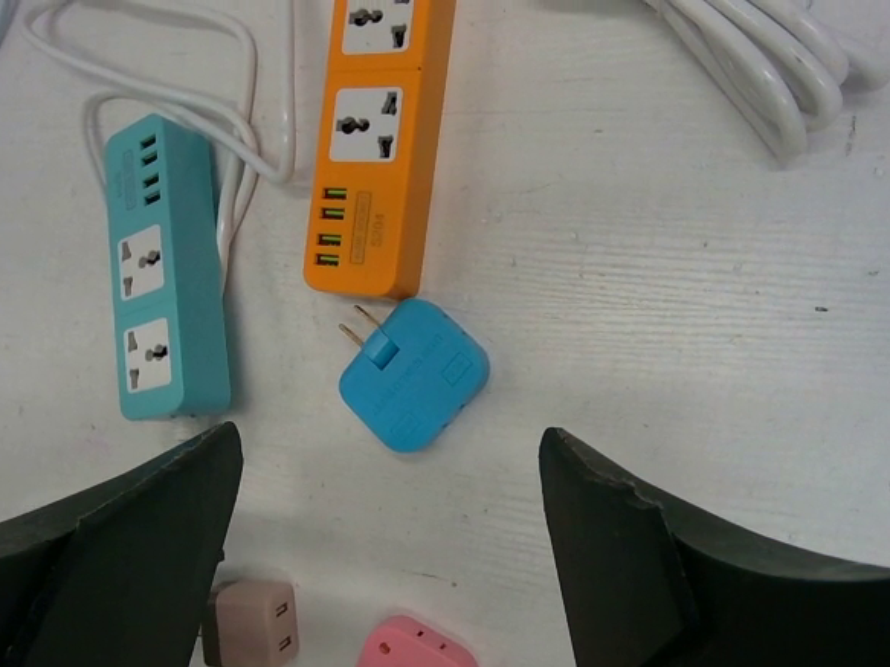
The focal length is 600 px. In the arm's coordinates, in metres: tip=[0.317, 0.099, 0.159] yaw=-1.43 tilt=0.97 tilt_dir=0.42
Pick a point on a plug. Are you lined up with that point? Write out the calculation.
Plug: at (419, 370)
Where the gripper would land if it went straight down: (512, 420)
Gap right in the picture ≈ -0.041 m
Gap up in the picture ≈ 0.024 m
Picture right, in the arm's axes = (cos(yaw), sin(yaw)) = (cos(-1.43), sin(-1.43)) = (0.140, -0.990)
Picture up, in the arm's axes = (-sin(yaw), cos(yaw)) = (0.990, 0.140)
Move = gap right × picture right + gap up × picture up = -0.041 × (0.140, -0.990) + 0.024 × (0.990, 0.140) = (0.018, 0.044) m
New position = tip + move = (0.317, 0.099) + (0.018, 0.044) = (0.335, 0.143) m
Length of the move = √(0.018² + 0.044²) = 0.048 m
Lined up (within 0.02 m)? 0.048 ≥ 0.02, so no
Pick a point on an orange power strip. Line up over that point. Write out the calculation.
Orange power strip: at (391, 45)
Where the gripper would land if it went straight down: (512, 420)
Gap right in the picture ≈ -0.048 m
Gap up in the picture ≈ 0.170 m
Picture right, in the arm's axes = (cos(yaw), sin(yaw)) = (cos(-1.43), sin(-1.43)) = (0.140, -0.990)
Picture up, in the arm's axes = (-sin(yaw), cos(yaw)) = (0.990, 0.140)
Move = gap right × picture right + gap up × picture up = -0.048 × (0.140, -0.990) + 0.170 × (0.990, 0.140) = (0.162, 0.071) m
New position = tip + move = (0.317, 0.099) + (0.162, 0.071) = (0.479, 0.170) m
Length of the move = √(0.162² + 0.071²) = 0.177 m
Lined up already (within 0.02 m)? 0.177 ≥ 0.02, so no
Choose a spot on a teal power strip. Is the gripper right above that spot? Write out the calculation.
Teal power strip: at (171, 336)
Where the gripper would land if it went straight down: (512, 420)
Gap right in the picture ≈ -0.159 m
Gap up in the picture ≈ 0.040 m
Picture right, in the arm's axes = (cos(yaw), sin(yaw)) = (cos(-1.43), sin(-1.43)) = (0.140, -0.990)
Picture up, in the arm's axes = (-sin(yaw), cos(yaw)) = (0.990, 0.140)
Move = gap right × picture right + gap up × picture up = -0.159 × (0.140, -0.990) + 0.040 × (0.990, 0.140) = (0.017, 0.163) m
New position = tip + move = (0.317, 0.099) + (0.017, 0.163) = (0.334, 0.262) m
Length of the move = √(0.017² + 0.163²) = 0.164 m
Lined up (within 0.02 m)? 0.164 ≥ 0.02, so no
